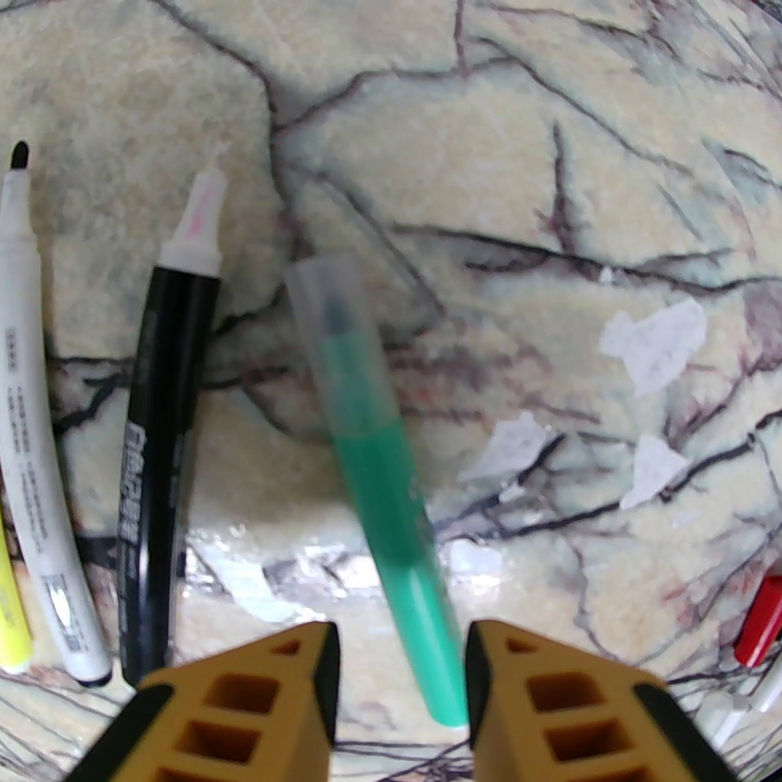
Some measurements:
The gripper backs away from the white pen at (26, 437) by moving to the right.
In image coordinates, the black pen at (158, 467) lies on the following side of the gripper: left.
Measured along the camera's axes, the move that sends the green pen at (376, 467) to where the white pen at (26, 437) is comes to 8 cm left, 1 cm up and 2 cm back.
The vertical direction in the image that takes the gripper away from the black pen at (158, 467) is down.
